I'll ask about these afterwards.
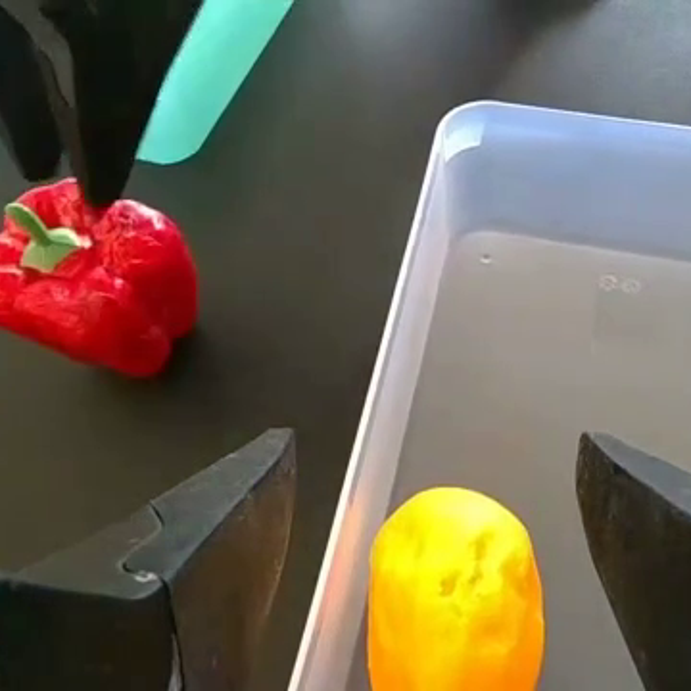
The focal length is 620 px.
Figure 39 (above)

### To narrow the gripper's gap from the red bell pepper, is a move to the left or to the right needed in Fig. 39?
Left.

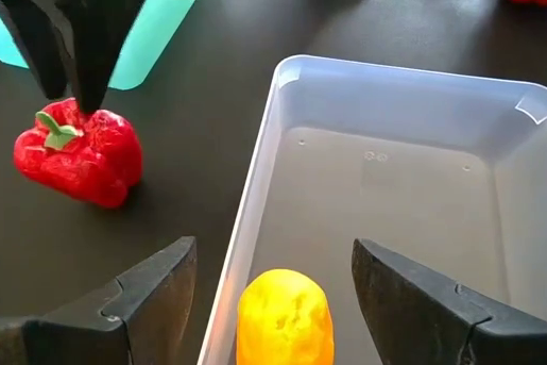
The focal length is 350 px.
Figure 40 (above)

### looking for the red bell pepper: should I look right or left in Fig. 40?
Left.

